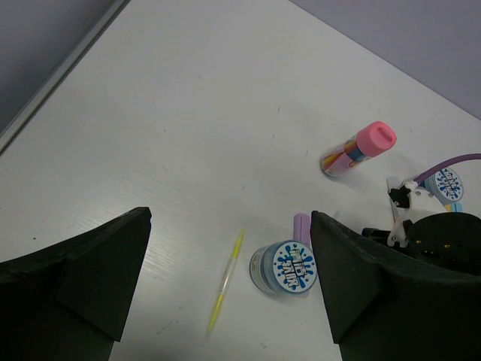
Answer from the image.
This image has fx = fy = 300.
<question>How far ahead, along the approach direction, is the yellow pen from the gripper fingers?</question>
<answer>About 76 millimeters</answer>
